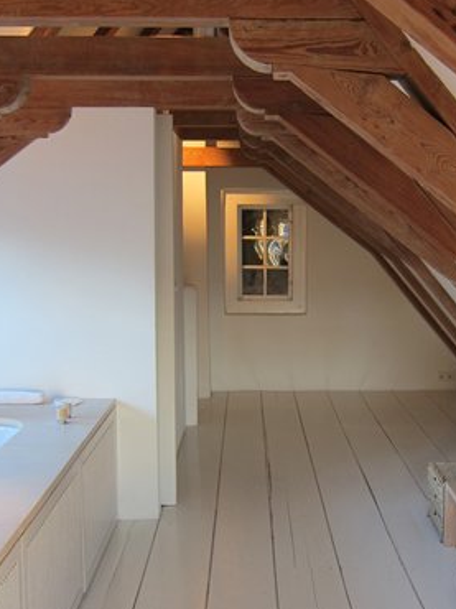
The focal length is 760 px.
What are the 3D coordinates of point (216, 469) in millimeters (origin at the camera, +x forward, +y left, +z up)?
(4899, 75, -1075)

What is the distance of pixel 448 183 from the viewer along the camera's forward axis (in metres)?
2.22

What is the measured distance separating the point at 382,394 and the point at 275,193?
2.22 meters

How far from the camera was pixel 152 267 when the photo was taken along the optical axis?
394 cm

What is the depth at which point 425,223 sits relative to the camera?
309 cm

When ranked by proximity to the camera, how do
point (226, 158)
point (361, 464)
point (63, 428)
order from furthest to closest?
point (226, 158) → point (361, 464) → point (63, 428)

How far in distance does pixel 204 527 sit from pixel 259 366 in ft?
12.3

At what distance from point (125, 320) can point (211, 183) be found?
379 centimetres

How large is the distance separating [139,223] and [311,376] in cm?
401

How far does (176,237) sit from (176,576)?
6.68ft

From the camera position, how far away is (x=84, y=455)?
325 centimetres

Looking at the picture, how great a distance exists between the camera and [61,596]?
276cm

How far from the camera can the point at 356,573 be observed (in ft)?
10.8

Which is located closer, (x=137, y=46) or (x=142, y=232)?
(x=137, y=46)

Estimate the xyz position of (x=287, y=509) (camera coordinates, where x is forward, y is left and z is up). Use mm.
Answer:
(4145, -328, -1136)

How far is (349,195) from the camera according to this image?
4034 millimetres

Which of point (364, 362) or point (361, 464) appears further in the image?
point (364, 362)

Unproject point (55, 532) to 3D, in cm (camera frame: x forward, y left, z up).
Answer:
(269, 61, -81)

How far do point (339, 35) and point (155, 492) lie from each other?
8.63 ft

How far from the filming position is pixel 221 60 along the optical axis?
3043mm

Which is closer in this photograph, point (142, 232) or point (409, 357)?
point (142, 232)

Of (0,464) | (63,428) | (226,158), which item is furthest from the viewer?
(226,158)

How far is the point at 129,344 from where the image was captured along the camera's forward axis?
156 inches
